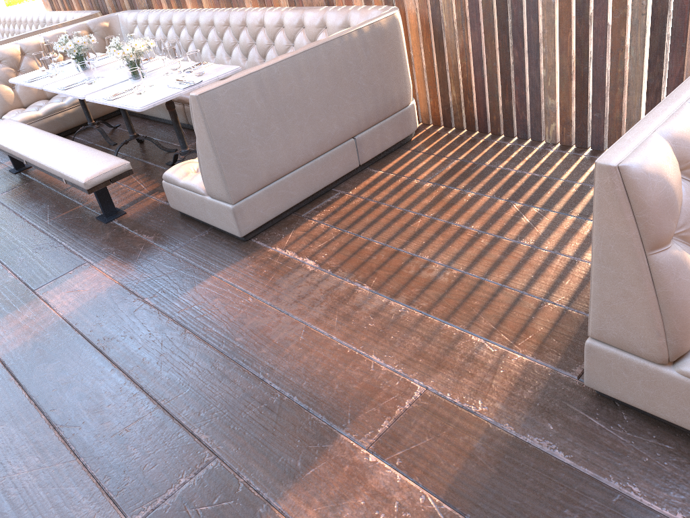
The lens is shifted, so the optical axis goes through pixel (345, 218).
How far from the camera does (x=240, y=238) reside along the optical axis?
3.29 meters

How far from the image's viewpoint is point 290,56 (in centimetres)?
319

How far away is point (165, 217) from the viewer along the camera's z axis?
3748 mm

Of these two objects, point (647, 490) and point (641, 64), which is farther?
point (641, 64)

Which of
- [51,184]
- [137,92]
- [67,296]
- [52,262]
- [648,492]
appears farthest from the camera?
[51,184]

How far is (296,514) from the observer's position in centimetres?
178

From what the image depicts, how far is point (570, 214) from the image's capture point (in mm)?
2919

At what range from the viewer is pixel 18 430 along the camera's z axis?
2315mm

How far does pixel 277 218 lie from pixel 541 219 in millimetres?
1428

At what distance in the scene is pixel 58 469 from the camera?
82.8 inches

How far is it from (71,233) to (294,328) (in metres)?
2.01

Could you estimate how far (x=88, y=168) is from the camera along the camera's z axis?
3613 millimetres

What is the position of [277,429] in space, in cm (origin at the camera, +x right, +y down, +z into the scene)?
(-24, 74, 208)

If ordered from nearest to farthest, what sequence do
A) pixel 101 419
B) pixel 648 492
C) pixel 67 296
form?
pixel 648 492
pixel 101 419
pixel 67 296

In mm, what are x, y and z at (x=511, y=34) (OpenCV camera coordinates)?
(985, -1090, 3522)

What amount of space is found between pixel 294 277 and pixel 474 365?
3.44 ft

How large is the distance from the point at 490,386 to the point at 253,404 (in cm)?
86

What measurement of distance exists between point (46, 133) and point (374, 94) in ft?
8.40

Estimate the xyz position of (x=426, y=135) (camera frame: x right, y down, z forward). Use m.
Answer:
(0.56, -0.58, 4.13)

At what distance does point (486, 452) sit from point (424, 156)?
228 cm

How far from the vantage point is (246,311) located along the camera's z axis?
2.71 metres

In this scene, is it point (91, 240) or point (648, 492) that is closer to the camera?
point (648, 492)
